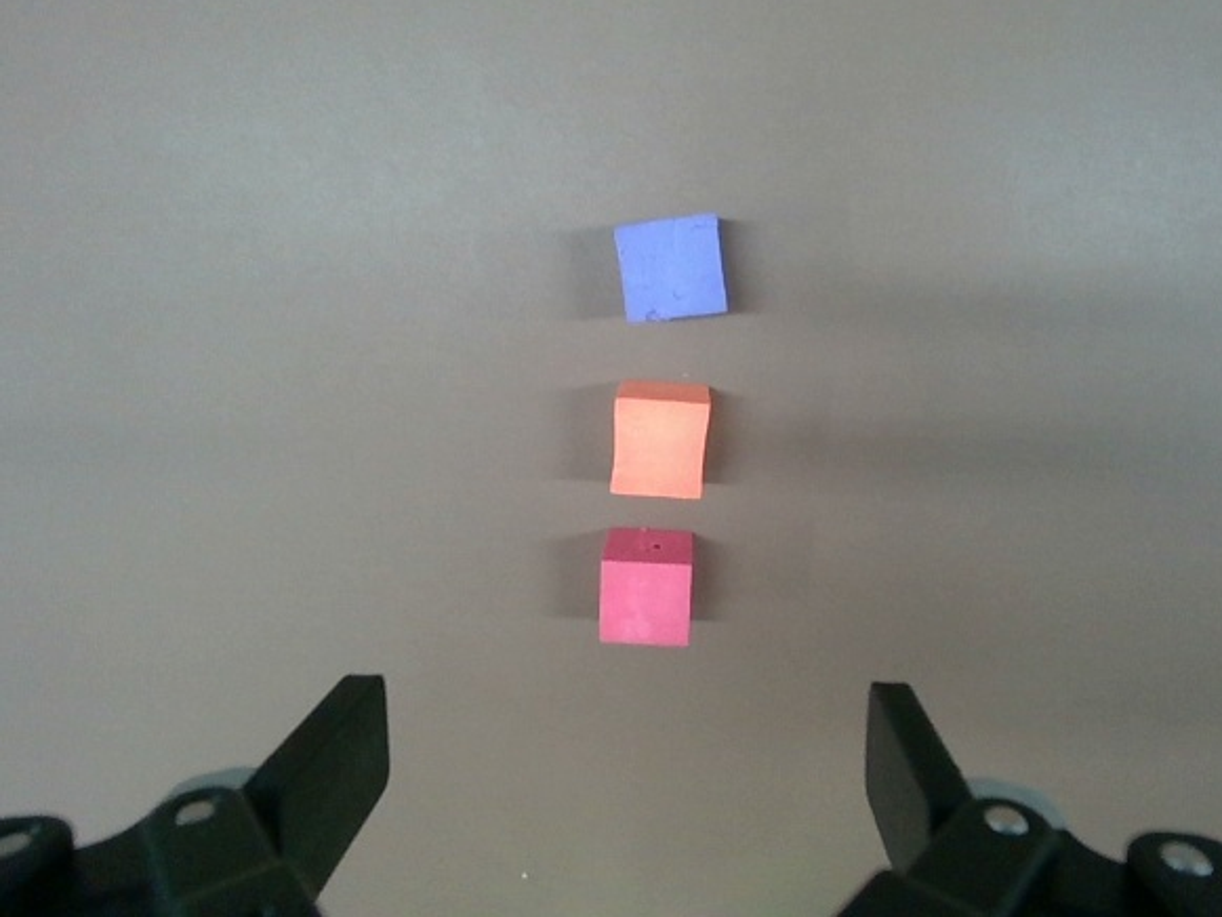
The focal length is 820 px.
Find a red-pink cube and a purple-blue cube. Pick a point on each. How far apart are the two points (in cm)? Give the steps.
Red-pink cube: pixel (646, 560), depth: about 54.1 cm
Purple-blue cube: pixel (665, 255), depth: about 49.1 cm
Difference across the image: about 19.2 cm
Depth difference = 54.1 - 49.1 = 5.0 cm
Straight-line distance = sqrt(difference across the image^2 + depth difference^2) = sqrt(19.2^2 + 5.0^2) = 19.8 cm
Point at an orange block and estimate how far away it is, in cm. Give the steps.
Pixel: (661, 421)
Edge pixels: (615, 437), (705, 441)
Span in pixels = sqrt((705 - 615)^2 + (441 - 437)^2) = 90 px
Physical span: about 5.7 cm
Depth = focal length * physical span / span in pixels = 820 * 5.7 / 90 = 51.9 cm
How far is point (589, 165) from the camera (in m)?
0.535
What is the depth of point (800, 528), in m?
0.590
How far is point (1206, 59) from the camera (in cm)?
51.6
